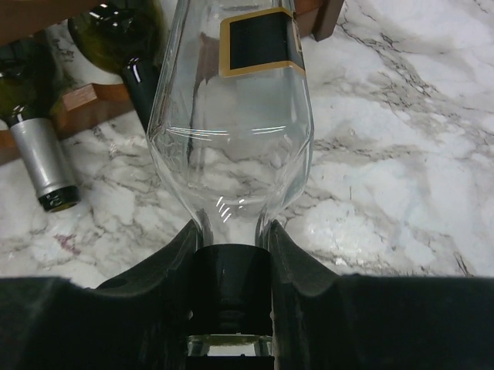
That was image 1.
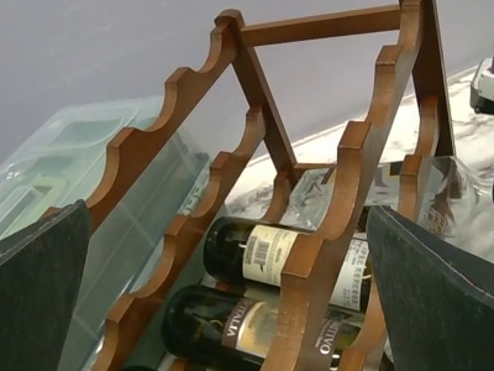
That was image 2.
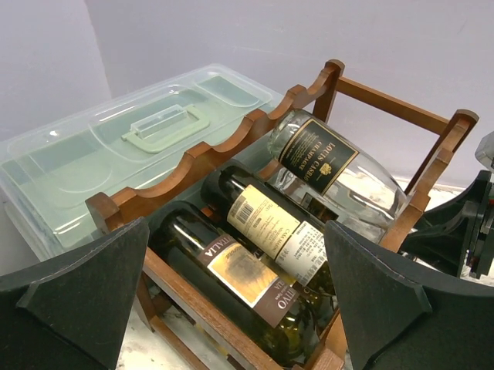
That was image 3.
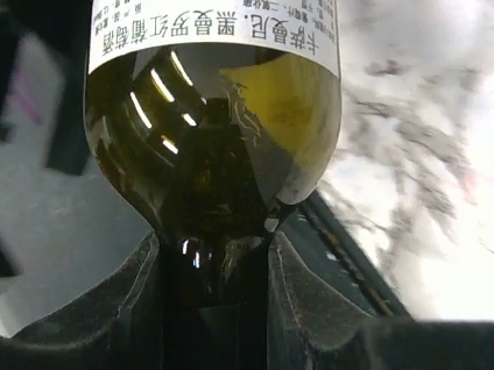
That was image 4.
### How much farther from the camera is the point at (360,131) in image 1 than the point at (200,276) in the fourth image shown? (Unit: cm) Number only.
14.4

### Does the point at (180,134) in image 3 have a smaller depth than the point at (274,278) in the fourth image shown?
no

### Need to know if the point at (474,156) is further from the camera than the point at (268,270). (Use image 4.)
yes

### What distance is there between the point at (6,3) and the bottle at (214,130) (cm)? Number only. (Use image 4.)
10.6

